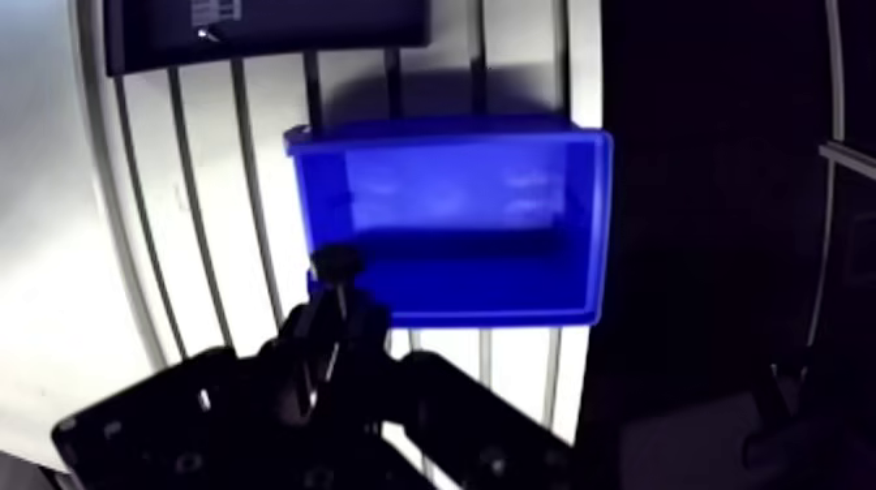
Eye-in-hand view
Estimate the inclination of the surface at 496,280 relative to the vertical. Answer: 4 deg
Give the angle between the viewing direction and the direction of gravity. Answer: 23 deg
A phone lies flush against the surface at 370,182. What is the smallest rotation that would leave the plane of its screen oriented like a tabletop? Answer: 0 deg
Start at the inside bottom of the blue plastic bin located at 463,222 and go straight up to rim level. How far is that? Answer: 74 mm
